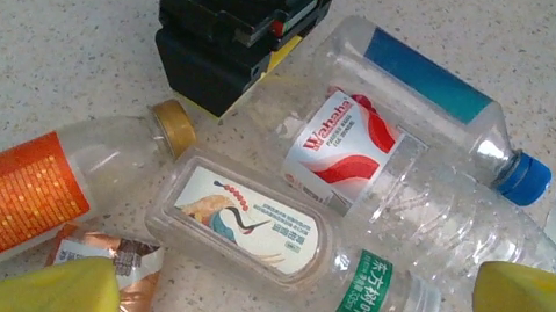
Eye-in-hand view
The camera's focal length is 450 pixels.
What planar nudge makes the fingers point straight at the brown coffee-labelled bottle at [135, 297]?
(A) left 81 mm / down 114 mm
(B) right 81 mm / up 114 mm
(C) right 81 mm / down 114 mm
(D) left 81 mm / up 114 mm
(A)

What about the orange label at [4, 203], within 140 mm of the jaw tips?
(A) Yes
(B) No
(B)

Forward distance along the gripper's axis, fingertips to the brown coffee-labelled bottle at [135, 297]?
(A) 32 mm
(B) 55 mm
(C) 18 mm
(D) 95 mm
(D)

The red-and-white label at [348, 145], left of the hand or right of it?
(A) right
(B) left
(A)

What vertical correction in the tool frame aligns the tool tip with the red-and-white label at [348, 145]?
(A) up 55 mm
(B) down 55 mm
(B)

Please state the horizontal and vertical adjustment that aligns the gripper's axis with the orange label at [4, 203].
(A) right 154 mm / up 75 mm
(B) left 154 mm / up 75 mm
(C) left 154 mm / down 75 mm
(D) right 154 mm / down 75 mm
(C)

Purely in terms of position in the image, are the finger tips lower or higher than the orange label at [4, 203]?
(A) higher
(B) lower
(B)

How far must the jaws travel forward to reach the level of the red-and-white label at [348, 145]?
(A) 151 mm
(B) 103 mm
(A)

